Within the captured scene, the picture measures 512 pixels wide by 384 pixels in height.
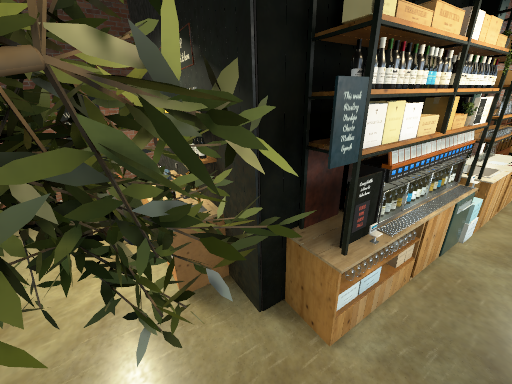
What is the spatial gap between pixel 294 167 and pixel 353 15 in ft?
3.60

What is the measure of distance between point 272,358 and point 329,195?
156.3cm

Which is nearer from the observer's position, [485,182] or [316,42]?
[316,42]

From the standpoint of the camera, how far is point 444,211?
2.63m

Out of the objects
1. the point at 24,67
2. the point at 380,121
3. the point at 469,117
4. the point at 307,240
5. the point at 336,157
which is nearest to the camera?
the point at 24,67

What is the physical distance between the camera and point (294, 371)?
1886 mm

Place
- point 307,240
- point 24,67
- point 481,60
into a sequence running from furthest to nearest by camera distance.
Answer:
point 481,60, point 307,240, point 24,67

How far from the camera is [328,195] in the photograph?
232.6 cm

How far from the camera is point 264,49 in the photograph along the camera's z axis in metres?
1.56

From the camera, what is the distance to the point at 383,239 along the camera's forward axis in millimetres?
2061

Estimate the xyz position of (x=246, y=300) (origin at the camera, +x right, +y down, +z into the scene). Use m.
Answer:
(-0.106, 1.208, 2.566)

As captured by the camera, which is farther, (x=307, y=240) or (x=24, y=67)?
(x=307, y=240)

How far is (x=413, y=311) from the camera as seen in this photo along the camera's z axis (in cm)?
237.6

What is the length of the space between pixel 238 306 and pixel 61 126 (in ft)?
8.23

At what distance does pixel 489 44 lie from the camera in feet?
7.20

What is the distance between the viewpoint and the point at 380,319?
230.2cm

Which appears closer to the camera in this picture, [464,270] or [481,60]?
[481,60]

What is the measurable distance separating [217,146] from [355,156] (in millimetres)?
1324

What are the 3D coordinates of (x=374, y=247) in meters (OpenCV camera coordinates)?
(1.006, 0.471, 1.956)

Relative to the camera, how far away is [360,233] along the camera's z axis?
2.06 metres

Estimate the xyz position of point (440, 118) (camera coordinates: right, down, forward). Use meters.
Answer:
(1.794, -0.715, 2.241)

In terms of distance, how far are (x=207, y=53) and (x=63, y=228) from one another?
2130mm

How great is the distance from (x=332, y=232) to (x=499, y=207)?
4086mm
